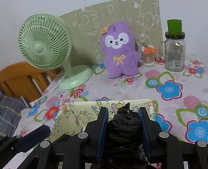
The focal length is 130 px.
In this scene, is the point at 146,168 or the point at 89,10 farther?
the point at 89,10

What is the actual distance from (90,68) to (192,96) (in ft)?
1.436

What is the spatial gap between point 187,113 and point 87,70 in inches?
17.12

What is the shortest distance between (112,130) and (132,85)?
339mm

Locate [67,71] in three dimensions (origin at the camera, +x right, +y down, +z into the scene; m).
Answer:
(-0.160, -0.053, 0.538)

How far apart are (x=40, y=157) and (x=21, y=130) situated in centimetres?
44.8

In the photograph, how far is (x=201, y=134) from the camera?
205mm

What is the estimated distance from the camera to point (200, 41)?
1.399 feet

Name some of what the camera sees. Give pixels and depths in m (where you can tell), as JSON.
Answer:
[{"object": "purple plush toy", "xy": [120, 50], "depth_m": 0.440}, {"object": "flowered worktop", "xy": [195, 94], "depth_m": 0.298}, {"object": "crumpled black plastic bag", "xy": [123, 146], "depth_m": 0.093}, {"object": "glass jar", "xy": [175, 53]}, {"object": "green fan", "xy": [45, 45], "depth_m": 0.368}]

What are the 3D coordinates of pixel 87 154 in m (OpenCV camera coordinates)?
(-0.011, 0.042, 0.068)

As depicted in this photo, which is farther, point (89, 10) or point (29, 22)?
point (89, 10)

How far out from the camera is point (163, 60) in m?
0.496

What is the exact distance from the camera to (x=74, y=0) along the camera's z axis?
0.458 meters

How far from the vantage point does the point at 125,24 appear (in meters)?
0.459

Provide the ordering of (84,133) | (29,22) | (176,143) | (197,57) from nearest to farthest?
1. (176,143)
2. (84,133)
3. (29,22)
4. (197,57)

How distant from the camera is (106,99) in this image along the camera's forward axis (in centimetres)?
40.5

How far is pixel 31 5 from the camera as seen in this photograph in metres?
0.494

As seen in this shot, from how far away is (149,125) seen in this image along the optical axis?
0.087 meters
